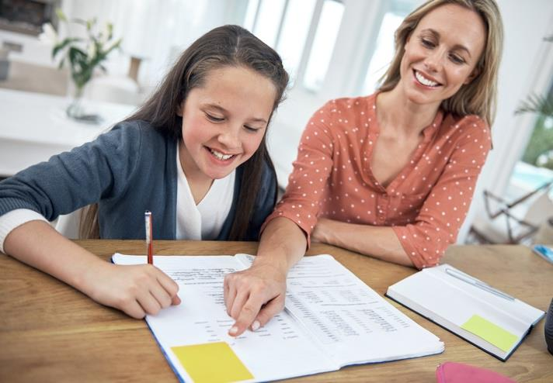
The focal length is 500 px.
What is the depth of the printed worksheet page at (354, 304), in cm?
83.1
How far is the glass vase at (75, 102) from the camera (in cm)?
293.2
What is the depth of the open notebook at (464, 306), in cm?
98.0
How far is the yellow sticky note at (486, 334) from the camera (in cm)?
90.2
